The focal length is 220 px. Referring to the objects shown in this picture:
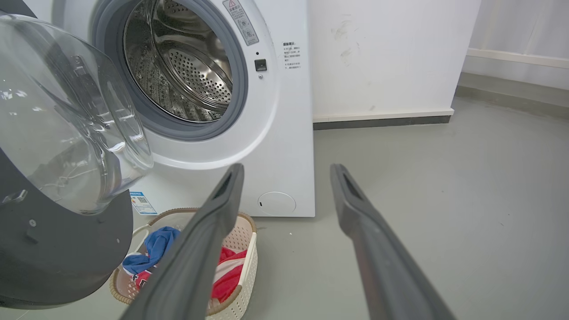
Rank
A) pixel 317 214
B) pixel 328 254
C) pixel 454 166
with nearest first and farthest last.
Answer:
pixel 328 254 < pixel 317 214 < pixel 454 166

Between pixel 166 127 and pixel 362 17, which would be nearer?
pixel 166 127

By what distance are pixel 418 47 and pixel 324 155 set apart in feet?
1.966

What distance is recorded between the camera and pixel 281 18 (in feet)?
1.217

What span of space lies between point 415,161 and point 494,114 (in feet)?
2.114

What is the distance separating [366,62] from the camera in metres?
0.951

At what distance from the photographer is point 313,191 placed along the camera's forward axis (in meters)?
0.615

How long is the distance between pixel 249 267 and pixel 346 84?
2.891 ft

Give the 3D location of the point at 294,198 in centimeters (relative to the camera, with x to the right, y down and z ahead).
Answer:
(3.8, 11.7, 63.7)

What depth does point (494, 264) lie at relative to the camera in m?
0.527

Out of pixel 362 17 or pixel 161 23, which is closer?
pixel 161 23

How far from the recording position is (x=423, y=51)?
2.969 feet

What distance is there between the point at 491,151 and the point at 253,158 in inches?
39.11

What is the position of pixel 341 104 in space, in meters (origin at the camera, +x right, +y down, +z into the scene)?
(0.291, -0.263, 1.072)

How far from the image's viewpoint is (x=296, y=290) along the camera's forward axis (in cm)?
54.5

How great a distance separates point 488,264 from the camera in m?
0.529

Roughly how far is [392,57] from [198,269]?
3.617 feet

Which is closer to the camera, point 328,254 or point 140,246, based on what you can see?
point 140,246

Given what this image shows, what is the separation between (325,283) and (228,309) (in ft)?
0.832

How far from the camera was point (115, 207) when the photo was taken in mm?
308

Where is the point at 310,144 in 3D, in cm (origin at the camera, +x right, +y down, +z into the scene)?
(6.8, -3.1, 51.6)

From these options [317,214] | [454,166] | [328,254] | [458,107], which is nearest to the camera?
[328,254]

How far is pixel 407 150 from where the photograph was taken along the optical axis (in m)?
0.939
